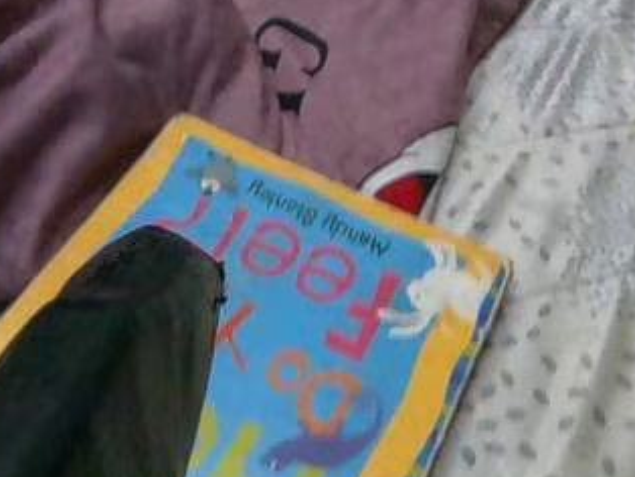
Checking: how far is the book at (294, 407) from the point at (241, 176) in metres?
0.113
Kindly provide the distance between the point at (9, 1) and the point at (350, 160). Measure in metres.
0.159
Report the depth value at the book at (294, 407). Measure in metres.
0.316
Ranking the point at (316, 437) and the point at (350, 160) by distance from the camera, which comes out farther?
point at (350, 160)
